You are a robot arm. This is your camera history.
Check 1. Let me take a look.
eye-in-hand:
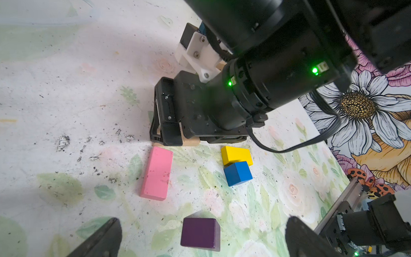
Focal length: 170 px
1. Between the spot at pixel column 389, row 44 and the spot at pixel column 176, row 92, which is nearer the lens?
The spot at pixel column 389, row 44, by the look of it.
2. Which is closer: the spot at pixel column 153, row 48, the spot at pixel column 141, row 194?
the spot at pixel column 141, row 194
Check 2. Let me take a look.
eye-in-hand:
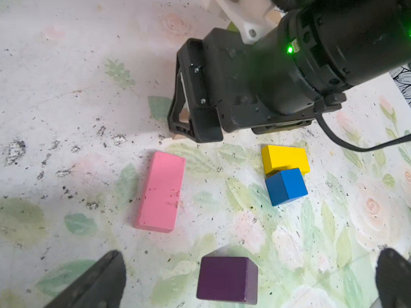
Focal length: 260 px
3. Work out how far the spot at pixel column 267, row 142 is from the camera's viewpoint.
Close to 32.2 cm.
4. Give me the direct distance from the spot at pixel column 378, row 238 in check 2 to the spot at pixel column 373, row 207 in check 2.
About 4.2 cm.
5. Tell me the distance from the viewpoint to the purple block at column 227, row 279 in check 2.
That's 22.4 cm.
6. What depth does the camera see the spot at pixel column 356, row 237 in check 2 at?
Roughly 32.4 cm.
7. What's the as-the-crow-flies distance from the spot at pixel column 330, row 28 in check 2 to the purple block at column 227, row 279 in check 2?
Around 19.1 cm, point to point.
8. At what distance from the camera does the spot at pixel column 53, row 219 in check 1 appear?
It's roughly 15.4 cm from the lens.
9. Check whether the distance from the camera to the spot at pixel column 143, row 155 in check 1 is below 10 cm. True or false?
false
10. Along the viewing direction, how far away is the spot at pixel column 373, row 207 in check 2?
It's about 35.9 cm away.
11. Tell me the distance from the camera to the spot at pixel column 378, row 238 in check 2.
Roughly 33.8 cm from the viewpoint.
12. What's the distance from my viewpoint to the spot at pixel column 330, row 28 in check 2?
Depth: 11.7 cm.
